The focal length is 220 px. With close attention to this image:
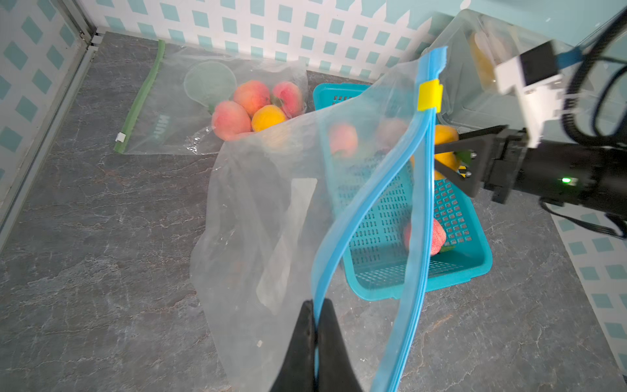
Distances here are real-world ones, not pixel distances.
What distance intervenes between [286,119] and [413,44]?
0.42 meters

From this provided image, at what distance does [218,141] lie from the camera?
427 millimetres

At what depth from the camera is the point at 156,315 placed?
12.18 inches

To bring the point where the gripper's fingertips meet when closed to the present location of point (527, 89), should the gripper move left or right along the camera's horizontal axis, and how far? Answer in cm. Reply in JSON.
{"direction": "right", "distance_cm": 21.5}

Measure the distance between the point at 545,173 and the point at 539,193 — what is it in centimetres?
2.2

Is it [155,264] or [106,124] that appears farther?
[106,124]

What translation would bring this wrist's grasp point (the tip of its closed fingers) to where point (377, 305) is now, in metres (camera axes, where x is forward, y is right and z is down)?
(0.295, 0.108, 0.142)

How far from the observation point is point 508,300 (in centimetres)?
46.1

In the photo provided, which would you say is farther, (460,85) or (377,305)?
(460,85)

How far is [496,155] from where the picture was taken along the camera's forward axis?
244 mm

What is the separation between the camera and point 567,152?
0.23m

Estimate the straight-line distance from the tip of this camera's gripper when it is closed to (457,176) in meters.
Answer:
0.26

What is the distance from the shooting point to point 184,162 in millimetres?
396

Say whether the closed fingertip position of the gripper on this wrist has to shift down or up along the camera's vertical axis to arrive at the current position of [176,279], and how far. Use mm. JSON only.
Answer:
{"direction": "down", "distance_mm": 76}

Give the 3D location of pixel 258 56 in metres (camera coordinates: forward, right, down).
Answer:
(0.561, -0.149, -0.320)

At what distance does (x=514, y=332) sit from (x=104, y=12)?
103.6 cm

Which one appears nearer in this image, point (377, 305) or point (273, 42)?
point (377, 305)

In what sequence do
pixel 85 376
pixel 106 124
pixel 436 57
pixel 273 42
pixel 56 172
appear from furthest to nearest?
1. pixel 273 42
2. pixel 106 124
3. pixel 56 172
4. pixel 85 376
5. pixel 436 57

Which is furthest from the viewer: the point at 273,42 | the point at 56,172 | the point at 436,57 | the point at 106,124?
the point at 273,42

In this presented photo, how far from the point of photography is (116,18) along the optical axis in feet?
1.53

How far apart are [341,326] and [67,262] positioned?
1.346 ft

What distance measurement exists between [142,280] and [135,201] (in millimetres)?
118

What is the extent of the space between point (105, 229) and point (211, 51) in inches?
15.50

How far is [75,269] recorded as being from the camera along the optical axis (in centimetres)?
30.5

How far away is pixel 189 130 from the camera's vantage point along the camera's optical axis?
0.42 meters

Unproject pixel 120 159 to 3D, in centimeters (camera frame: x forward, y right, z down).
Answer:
(37.1, -33.2, -4.7)

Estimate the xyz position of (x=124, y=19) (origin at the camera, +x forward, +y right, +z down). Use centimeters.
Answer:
(46.8, -41.0, -34.1)
